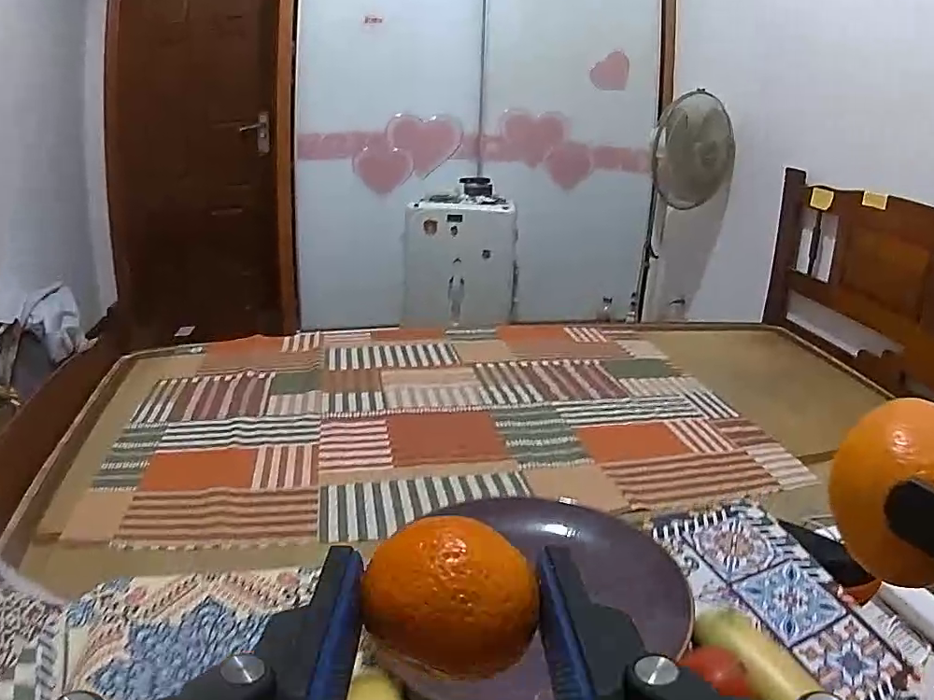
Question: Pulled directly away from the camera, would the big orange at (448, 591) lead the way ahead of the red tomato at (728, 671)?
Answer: no

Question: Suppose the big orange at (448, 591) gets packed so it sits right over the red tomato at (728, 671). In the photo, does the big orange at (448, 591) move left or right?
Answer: right

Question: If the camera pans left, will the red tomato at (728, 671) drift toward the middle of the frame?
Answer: no

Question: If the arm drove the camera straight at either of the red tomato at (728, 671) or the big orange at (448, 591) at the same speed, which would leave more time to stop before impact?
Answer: the red tomato

